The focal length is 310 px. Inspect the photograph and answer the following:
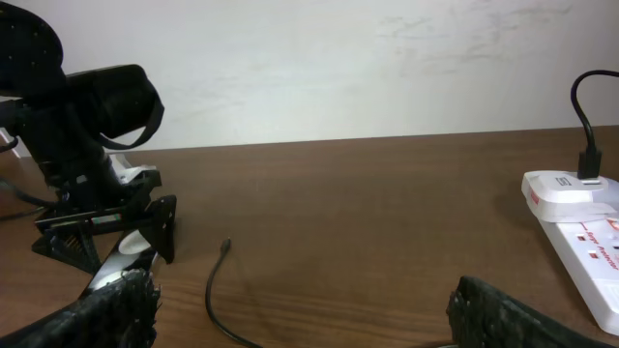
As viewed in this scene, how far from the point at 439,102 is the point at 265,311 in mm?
469

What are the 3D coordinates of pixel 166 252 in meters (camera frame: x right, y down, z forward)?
(-0.163, 0.094, 0.365)

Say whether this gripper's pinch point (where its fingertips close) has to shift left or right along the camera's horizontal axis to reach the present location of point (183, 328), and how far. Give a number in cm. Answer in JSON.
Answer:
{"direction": "left", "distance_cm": 11.8}

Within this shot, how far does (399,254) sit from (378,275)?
3.8 centimetres

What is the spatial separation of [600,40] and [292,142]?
1.745ft

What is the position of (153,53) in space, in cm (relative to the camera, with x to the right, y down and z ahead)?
(-32.4, -25.2, 65.8)

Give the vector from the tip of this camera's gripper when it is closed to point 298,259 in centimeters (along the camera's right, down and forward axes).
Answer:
(-0.9, 6.3, 26.1)

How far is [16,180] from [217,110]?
1.737ft

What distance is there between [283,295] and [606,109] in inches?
23.45

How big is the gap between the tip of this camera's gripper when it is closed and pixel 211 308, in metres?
0.259

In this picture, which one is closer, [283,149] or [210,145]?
[283,149]

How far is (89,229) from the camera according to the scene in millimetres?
320

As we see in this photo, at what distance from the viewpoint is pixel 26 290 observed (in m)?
0.387

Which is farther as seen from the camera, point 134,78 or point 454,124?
point 454,124

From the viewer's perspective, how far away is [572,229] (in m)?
0.291

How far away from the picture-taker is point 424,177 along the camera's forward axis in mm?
465

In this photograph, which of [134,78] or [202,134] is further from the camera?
[202,134]

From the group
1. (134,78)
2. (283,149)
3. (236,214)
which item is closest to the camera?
(134,78)

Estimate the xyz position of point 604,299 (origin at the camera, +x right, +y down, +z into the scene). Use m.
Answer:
(0.220, 0.094, 0.231)

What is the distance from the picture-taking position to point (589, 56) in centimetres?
48.3

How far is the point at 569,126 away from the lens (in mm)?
533

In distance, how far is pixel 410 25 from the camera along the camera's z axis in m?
0.523

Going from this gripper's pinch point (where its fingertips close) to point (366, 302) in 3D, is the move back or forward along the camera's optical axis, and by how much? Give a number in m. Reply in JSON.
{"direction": "forward", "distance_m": 0.197}

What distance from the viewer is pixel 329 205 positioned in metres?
0.442

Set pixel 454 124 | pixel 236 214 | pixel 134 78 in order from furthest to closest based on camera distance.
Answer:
pixel 454 124 → pixel 236 214 → pixel 134 78

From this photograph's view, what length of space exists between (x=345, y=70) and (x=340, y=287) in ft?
1.343

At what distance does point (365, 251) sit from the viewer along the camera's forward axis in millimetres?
349
